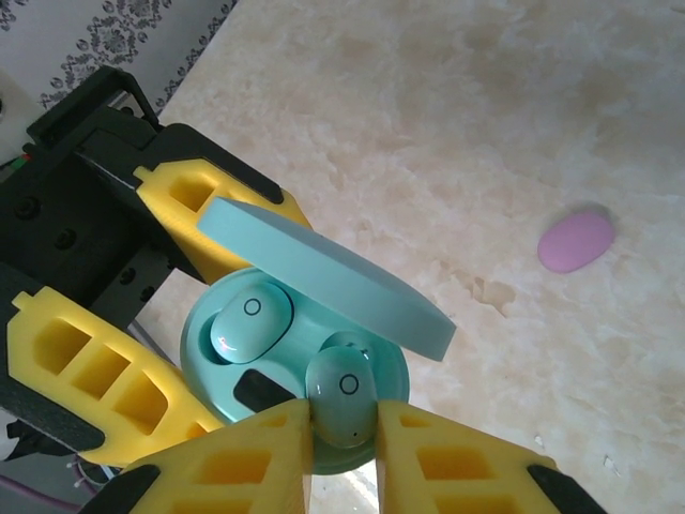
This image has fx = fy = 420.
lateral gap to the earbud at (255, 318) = left: 2 centimeters
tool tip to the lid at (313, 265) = 4 centimeters
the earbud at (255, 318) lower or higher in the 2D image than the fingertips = higher
